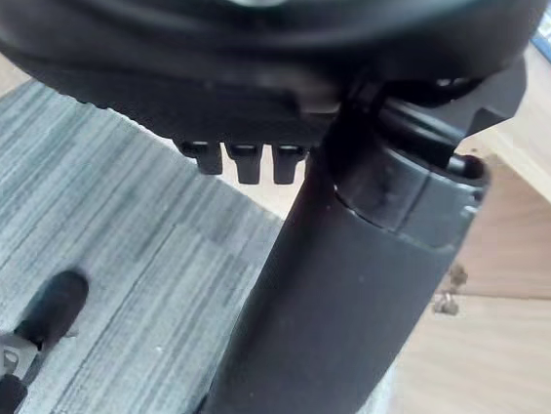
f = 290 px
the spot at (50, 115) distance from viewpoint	553 mm
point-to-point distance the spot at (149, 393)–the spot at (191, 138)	571 mm
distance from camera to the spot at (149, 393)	500 mm
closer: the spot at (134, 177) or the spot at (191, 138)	The spot at (191, 138)
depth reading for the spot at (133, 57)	44 mm
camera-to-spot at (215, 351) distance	547 mm
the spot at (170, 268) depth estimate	555 mm
